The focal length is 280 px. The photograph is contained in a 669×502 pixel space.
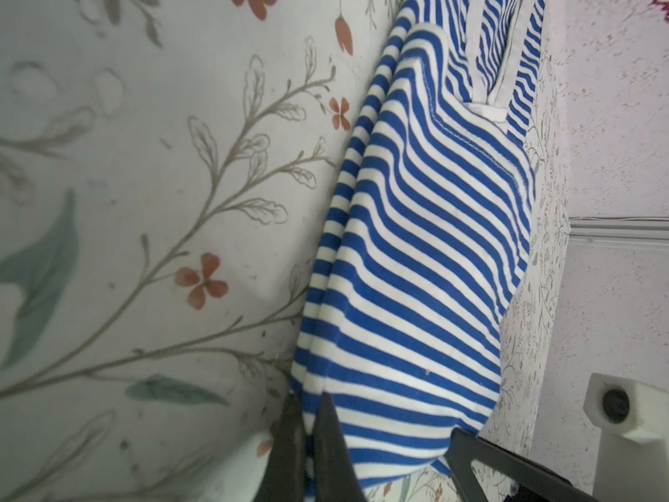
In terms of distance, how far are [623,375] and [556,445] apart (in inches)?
6.77

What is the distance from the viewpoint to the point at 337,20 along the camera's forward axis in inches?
3.97

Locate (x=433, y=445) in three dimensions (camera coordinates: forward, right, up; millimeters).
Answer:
(151, 51, -94)

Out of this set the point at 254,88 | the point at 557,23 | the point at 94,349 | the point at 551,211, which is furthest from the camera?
the point at 551,211

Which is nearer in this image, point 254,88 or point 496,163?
point 254,88

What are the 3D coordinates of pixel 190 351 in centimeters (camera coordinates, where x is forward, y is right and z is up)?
(7.2, -3.9, -2.5)

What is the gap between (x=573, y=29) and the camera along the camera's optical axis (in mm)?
375

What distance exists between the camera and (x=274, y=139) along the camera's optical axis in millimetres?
86

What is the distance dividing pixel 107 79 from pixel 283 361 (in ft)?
0.280

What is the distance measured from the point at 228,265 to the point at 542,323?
50.6cm

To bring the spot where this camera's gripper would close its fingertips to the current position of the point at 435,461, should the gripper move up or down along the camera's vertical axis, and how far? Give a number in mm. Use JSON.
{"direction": "down", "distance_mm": 66}

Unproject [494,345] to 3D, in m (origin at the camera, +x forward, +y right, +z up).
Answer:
(0.192, 0.103, -0.057)

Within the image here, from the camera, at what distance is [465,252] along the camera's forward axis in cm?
15.5

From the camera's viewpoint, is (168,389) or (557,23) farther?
(557,23)

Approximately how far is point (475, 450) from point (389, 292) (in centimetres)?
11.2

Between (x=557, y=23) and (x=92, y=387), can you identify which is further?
(x=557, y=23)

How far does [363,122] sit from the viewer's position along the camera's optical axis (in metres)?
0.113

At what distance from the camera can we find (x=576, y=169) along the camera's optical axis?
0.555 meters

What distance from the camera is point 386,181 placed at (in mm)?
113

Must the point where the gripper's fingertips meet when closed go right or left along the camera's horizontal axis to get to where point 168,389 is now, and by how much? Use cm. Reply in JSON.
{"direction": "left", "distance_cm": 3.4}

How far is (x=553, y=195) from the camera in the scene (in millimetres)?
423

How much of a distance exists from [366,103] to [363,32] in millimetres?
25

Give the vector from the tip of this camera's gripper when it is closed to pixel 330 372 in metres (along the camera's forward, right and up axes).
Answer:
(0.008, 0.007, 0.009)

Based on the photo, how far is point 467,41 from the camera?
169 mm

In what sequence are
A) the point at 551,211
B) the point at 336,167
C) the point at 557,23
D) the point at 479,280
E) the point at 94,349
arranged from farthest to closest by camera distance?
1. the point at 551,211
2. the point at 557,23
3. the point at 479,280
4. the point at 336,167
5. the point at 94,349

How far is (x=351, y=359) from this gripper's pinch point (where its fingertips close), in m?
0.024
